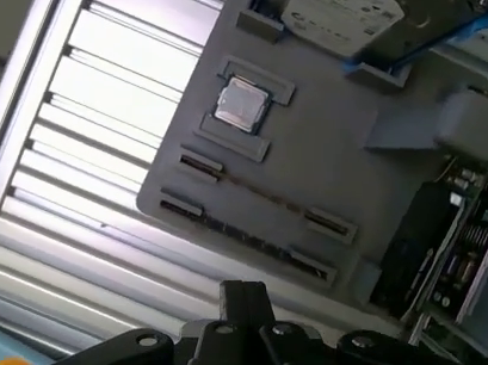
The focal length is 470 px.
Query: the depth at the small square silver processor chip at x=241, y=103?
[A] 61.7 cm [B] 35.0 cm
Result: [B]
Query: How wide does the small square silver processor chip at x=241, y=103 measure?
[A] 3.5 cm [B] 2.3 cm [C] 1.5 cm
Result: [A]
